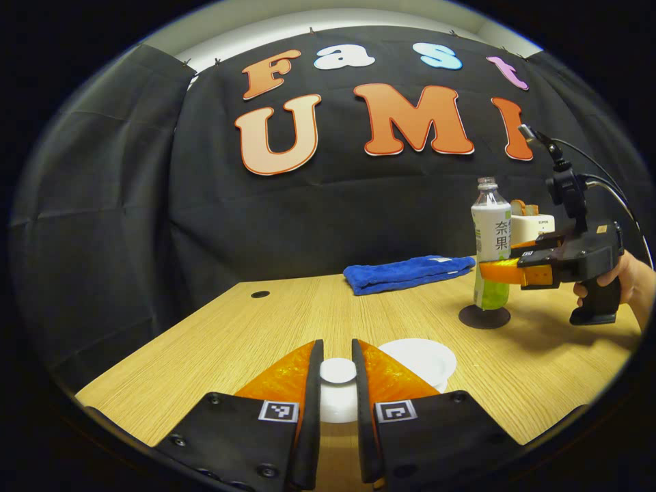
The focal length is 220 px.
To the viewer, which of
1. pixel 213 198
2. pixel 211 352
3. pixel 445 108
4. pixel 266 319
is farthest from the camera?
pixel 213 198

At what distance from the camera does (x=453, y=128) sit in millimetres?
506

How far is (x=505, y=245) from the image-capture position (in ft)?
0.740

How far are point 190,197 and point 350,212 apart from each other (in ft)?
1.920

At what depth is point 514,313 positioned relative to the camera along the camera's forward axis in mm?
262

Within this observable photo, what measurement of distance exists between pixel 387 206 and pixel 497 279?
44.4cm

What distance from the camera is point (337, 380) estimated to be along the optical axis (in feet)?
0.306

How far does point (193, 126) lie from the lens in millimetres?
629

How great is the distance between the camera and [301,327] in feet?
1.249

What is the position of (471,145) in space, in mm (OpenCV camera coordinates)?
(447, -365, 511)

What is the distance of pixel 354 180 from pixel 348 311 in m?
0.421

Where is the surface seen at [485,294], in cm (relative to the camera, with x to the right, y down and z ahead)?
(24.1, 8.4, 26.5)

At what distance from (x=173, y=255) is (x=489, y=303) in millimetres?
933

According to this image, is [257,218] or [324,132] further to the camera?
[257,218]

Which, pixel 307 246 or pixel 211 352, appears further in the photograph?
pixel 307 246

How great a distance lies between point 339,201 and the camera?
64.2 centimetres

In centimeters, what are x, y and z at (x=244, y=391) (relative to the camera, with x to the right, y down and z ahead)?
(-4.0, 7.8, 7.7)

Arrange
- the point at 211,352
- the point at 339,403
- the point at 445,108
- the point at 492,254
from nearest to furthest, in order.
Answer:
the point at 339,403, the point at 492,254, the point at 211,352, the point at 445,108

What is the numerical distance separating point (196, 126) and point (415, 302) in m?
1.001

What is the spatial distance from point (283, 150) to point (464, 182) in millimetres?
580

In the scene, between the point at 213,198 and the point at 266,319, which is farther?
the point at 213,198

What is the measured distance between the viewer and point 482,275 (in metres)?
0.251

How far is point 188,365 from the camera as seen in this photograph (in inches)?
9.41
